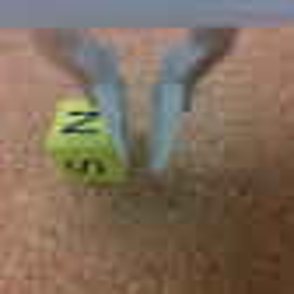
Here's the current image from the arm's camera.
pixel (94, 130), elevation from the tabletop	3.4 centimeters
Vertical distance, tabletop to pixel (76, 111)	3.4 centimeters
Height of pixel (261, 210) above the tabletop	0.0 centimeters
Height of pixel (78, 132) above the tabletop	3.4 centimeters
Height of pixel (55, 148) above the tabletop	3.2 centimeters
